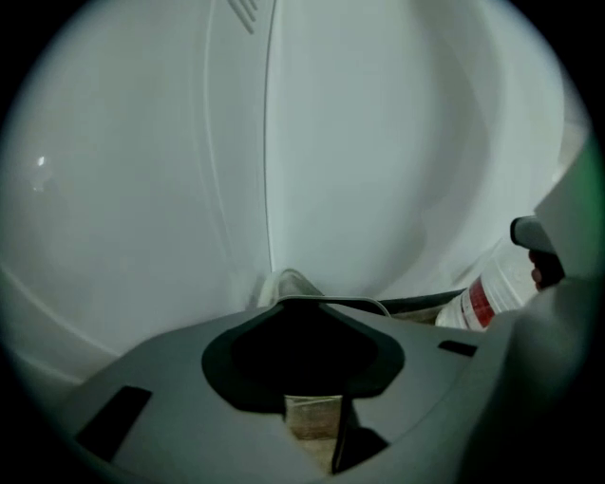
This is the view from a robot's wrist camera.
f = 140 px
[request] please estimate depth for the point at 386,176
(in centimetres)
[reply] 16.3
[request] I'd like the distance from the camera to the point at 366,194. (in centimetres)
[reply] 18.0
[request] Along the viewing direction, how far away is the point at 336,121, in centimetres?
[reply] 12.6
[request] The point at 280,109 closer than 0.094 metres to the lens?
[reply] nope
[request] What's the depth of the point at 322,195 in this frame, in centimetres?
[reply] 18.3
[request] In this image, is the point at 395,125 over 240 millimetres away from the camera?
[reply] nope
